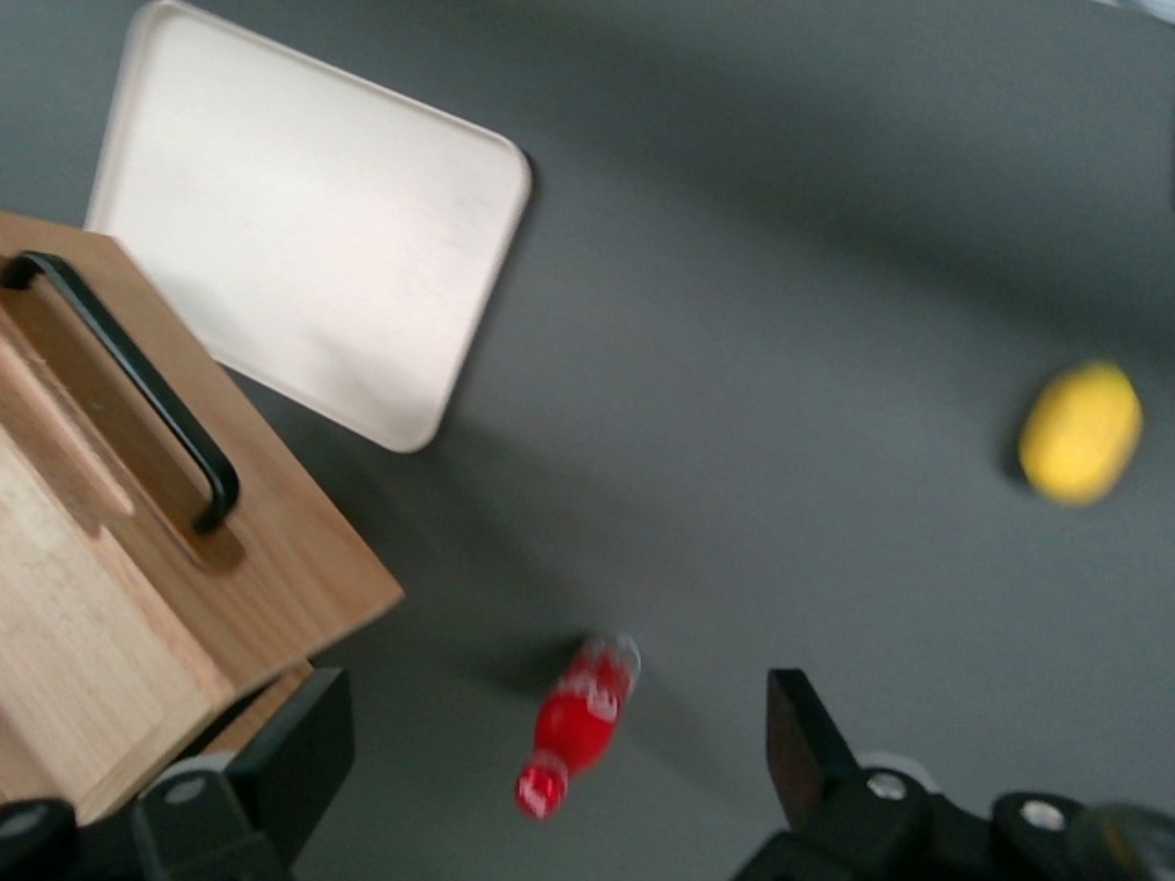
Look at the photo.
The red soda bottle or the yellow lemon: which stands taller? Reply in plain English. The one that's taller is the red soda bottle.
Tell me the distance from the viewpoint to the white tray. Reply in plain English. From where the picture was taken, the white tray is about 595 mm away.
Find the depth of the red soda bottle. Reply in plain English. The estimated depth of the red soda bottle from the camera is 468 mm.
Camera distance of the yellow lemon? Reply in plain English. The z-distance from the camera to the yellow lemon is 453 mm.
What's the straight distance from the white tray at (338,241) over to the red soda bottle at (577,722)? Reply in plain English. The estimated distance from the red soda bottle at (577,722) to the white tray at (338,241) is 430 mm.
